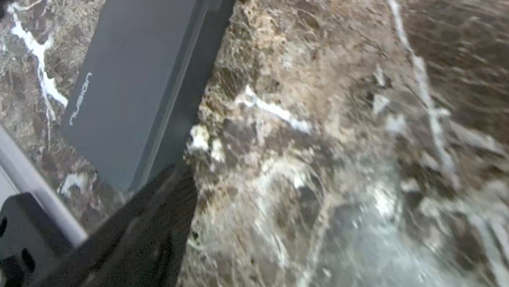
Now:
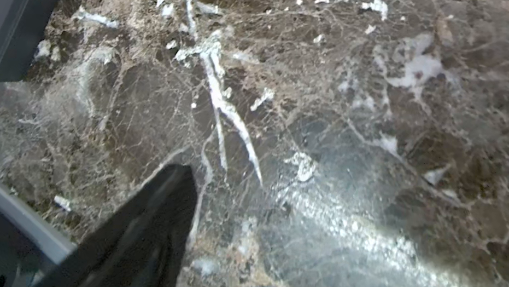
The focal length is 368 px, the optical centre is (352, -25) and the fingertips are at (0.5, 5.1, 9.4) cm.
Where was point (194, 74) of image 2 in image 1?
[461, 250]
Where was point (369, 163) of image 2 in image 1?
out of view
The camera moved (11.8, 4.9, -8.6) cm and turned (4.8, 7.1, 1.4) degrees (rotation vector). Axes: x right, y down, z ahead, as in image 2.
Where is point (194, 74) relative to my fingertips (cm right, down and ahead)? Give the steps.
In image 1: (461, 250)
Lens distortion: small
With the camera's turn undone = (461, 250) rotated by (-4.8, -7.1, -1.4) degrees = (426, 289)
Disparity in x = 426 - 194 = 232 px
Pixels from centre = 426 - 352 = 74 px
Depth = (focal length * move right - pixels from centre * move ahead) / disparity = (368 * 11.8 - 74 * (-8.6)) / 232 = (4342.4 - (-636.4)) / 232 = 4978.8 / 232 = 21.5 cm
Right of the camera: about -9.3 cm
Down from the camera: about 5.4 cm
From the fingertips = (right, down, depth) - fingertips = (-9.3, 5.4, 21.5) - (0.5, 5.1, 9.4) = (-9.8, 0.3, 12.1) cm
Would closing now pinch that exact spot? no
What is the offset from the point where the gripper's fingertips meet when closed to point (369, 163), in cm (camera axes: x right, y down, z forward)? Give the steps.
In image 1: out of view, so can't triangulate
Estimated depth: about 17.1 cm
Right of the camera: about 0.8 cm
Down from the camera: about 8.1 cm
From the fingertips = (right, down, depth) - fingertips = (0.8, 8.1, 17.1) - (0.5, 5.1, 9.4) = (0.3, 3.0, 7.7) cm
Would closing now pinch that exact spot? no
